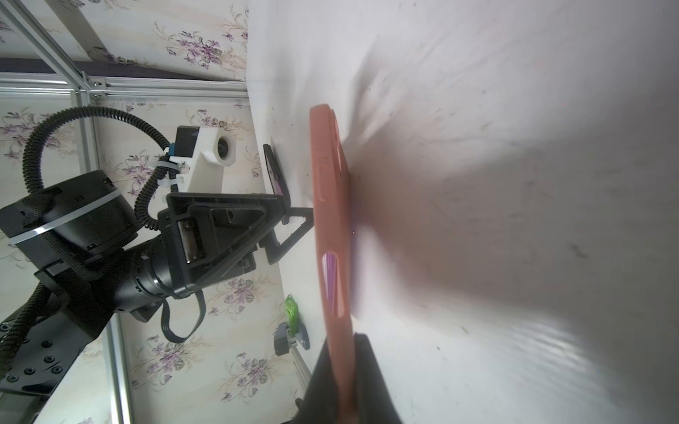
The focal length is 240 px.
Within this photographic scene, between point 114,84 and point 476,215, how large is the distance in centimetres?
85.5

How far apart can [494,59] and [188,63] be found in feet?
2.636

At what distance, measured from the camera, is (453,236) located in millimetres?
106

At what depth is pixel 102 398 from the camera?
0.539 meters

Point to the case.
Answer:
(329, 206)

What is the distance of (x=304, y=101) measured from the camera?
0.258 meters

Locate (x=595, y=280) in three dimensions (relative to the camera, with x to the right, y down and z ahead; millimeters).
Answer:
(71, 18, 66)

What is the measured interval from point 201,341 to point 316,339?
1.405ft

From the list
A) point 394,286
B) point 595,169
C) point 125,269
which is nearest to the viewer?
point 595,169

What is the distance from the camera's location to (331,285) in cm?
8.7

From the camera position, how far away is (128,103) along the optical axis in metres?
0.631

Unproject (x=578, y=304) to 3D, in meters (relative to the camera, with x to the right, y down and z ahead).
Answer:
(0.070, 0.026, 0.071)

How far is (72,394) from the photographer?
1.715 feet

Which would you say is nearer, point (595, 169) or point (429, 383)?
point (595, 169)

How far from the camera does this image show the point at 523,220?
80 mm

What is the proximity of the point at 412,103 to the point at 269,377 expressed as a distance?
78.1 centimetres

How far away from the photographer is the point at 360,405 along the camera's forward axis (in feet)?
0.201

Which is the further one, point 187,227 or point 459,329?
point 187,227
